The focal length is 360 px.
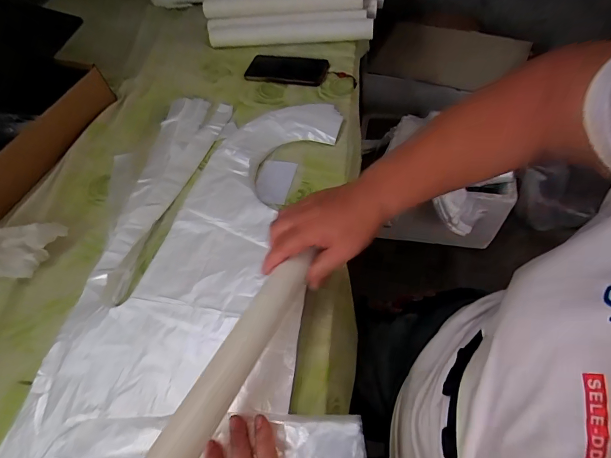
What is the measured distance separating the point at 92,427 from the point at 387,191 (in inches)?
15.29

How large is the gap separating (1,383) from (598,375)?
61.3 centimetres

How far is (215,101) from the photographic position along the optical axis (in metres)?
0.725

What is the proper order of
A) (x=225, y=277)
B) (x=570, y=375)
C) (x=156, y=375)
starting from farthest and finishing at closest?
(x=225, y=277), (x=156, y=375), (x=570, y=375)

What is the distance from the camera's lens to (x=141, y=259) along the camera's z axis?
0.525 meters

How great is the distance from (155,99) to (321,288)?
0.570 meters

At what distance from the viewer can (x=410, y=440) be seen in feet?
1.304

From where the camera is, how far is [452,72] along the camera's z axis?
4.271 ft

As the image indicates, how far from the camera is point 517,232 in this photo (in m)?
1.204

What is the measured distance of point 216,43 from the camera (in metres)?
0.827

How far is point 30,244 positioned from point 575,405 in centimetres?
66.3

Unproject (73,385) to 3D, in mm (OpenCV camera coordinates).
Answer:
(-270, 182, 418)

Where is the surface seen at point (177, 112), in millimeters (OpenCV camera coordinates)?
(-251, -228, 702)

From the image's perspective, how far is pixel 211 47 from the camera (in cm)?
82.8

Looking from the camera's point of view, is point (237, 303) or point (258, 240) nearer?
point (237, 303)

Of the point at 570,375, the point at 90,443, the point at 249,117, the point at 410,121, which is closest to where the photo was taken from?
the point at 570,375

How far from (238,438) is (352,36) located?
2.540ft

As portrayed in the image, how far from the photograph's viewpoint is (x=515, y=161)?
371mm

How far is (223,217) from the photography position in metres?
0.535

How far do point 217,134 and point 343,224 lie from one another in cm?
38.6

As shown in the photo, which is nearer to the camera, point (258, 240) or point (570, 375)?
point (570, 375)

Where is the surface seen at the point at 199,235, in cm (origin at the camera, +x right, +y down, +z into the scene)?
(-15.4, 0.9, 52.0)

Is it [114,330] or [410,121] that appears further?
[410,121]
